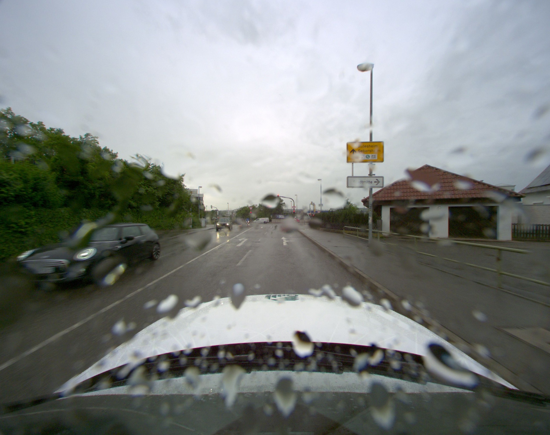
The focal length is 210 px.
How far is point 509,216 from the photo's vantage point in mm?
12575

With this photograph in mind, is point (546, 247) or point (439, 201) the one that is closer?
point (546, 247)

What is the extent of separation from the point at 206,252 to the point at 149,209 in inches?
401

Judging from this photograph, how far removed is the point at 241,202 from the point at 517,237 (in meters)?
31.9

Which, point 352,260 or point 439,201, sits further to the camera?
point 439,201

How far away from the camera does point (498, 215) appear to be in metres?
12.9

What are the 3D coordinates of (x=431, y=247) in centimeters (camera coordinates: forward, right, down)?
(1010, 749, 150)

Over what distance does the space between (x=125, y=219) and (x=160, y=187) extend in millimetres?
4572

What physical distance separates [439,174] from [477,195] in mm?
2602

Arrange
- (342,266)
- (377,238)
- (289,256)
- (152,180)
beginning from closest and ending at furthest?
(342,266)
(289,256)
(377,238)
(152,180)

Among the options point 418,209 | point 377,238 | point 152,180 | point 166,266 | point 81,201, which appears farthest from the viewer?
point 152,180

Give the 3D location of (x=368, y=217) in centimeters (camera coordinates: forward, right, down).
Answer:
(1458, 632, 10)

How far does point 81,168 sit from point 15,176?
3224mm

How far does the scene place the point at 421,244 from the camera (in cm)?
1113

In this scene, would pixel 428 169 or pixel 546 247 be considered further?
pixel 428 169

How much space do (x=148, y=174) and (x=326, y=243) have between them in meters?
15.1

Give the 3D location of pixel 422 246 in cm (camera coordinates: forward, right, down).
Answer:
(1051, 734, 150)

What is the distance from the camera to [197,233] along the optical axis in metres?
20.9

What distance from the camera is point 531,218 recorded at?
1491 cm

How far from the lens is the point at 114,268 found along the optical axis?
18.4 ft

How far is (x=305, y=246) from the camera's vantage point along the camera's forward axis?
1053 cm

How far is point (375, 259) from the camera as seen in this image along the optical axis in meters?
6.54

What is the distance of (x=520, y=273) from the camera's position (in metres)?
5.34
